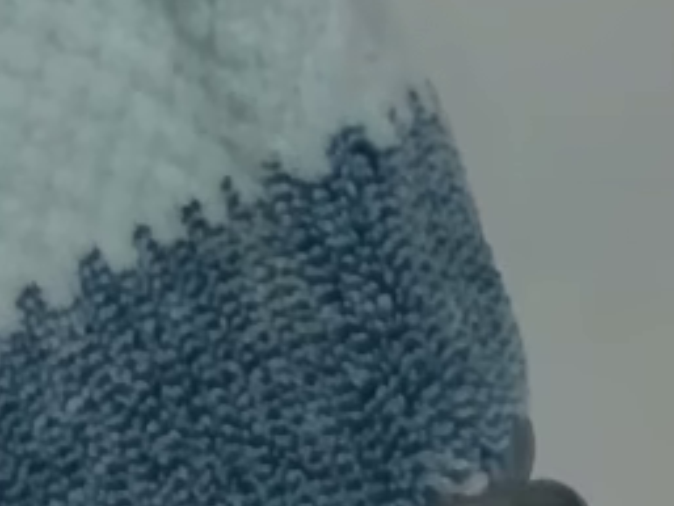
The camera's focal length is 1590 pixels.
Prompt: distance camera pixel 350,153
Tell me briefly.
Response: Close to 0.209 metres.

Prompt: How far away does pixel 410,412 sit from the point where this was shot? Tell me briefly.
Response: About 0.213 metres.

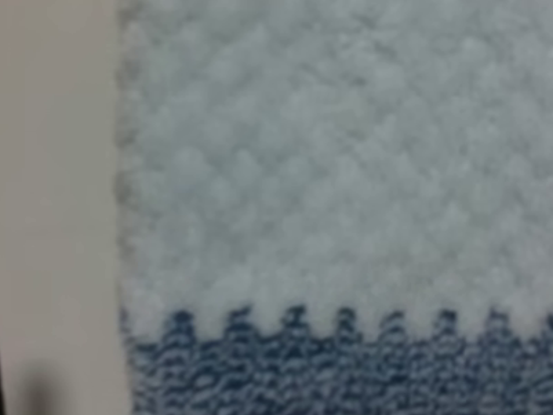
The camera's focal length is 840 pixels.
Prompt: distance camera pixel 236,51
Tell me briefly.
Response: Close to 0.126 metres.

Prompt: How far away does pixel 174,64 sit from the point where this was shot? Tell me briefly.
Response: About 0.128 metres.

